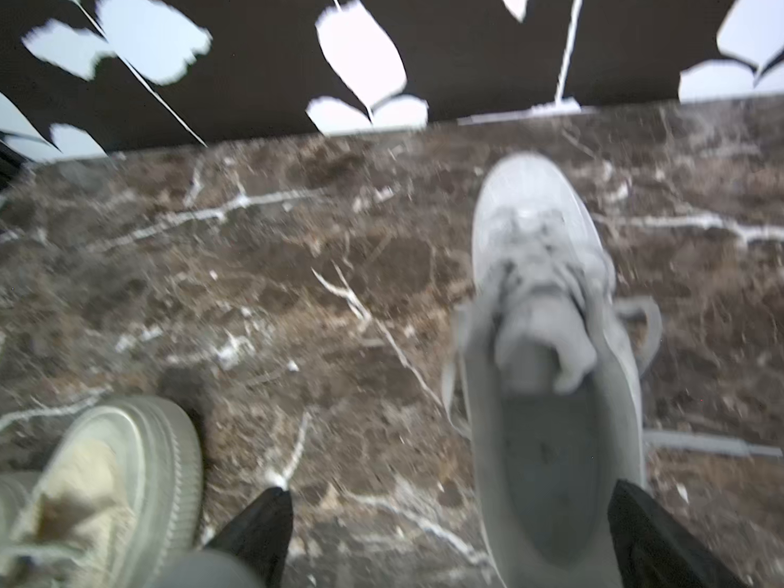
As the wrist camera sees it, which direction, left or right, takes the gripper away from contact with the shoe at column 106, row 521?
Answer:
Right
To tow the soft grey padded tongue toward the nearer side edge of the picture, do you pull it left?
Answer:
No
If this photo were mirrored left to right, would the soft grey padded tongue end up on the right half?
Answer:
No
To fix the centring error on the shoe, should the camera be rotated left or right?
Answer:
Left
